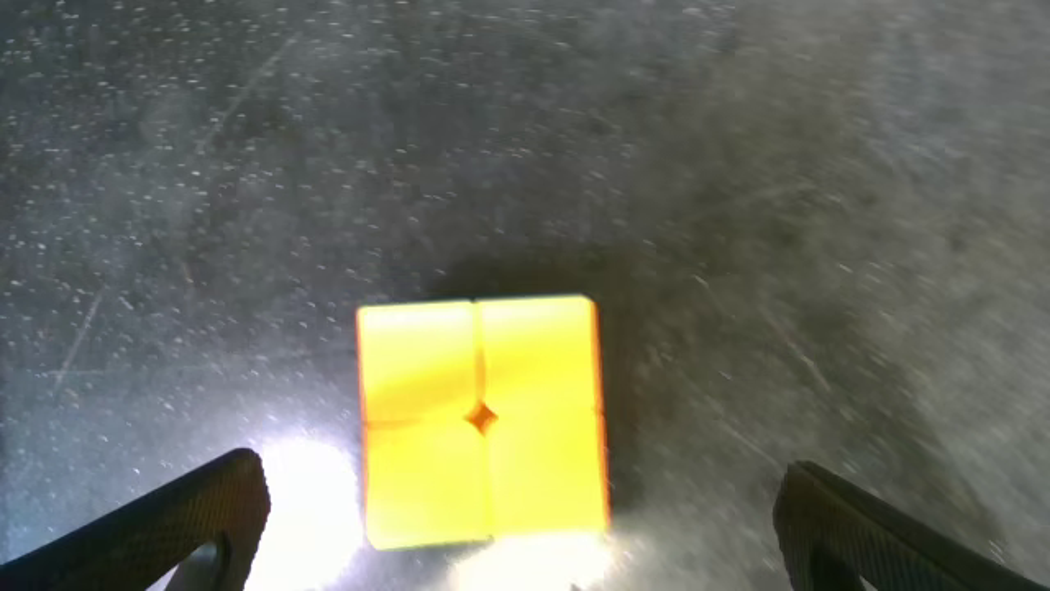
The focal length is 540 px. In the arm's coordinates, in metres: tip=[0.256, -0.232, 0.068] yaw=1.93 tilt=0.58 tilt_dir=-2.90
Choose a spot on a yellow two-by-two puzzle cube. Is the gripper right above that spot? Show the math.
Yellow two-by-two puzzle cube: at (481, 417)
Where the gripper would land: (519, 451)
Gap right in the image ≈ -0.008 m
Gap up in the image ≈ 0.007 m
Image right, in the arm's axes = (cos(yaw), sin(yaw)) = (cos(1.93), sin(1.93)) = (-0.352, 0.936)
Image up, in the arm's axes = (-sin(yaw), cos(yaw)) = (-0.936, -0.352)
Move = gap right × image right + gap up × image up = -0.008 × (-0.352, 0.936) + 0.007 × (-0.936, -0.352) = (-0.004, -0.010) m
Target = tip + move = (0.256, -0.232) + (-0.004, -0.010) = (0.252, -0.242) m
Length of the move = √((-0.004)² + (-0.010)²) = 0.011 m
Lined up (within 0.02 m)? 0.011 < 0.02, so yes
